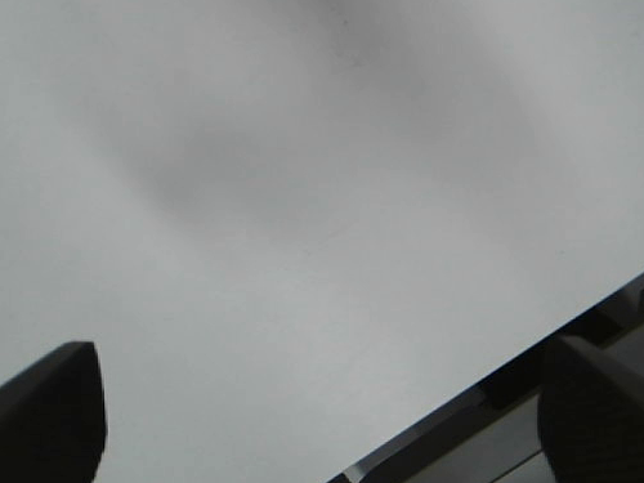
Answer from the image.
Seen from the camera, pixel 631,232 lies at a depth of 10.8 inches.
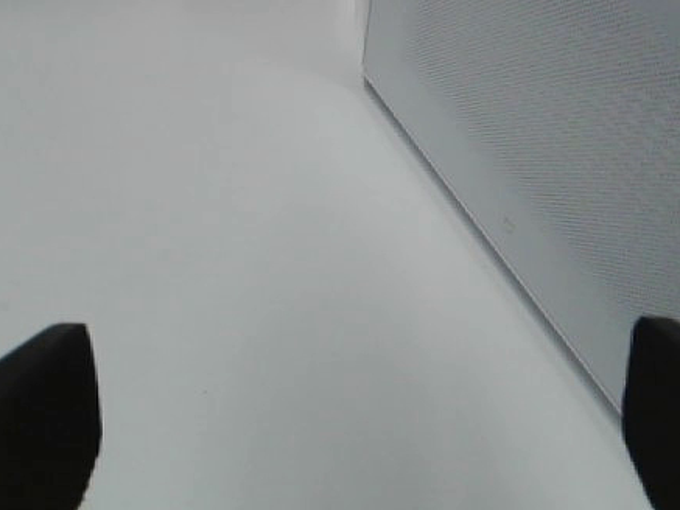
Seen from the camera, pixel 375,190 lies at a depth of 17.7 inches.
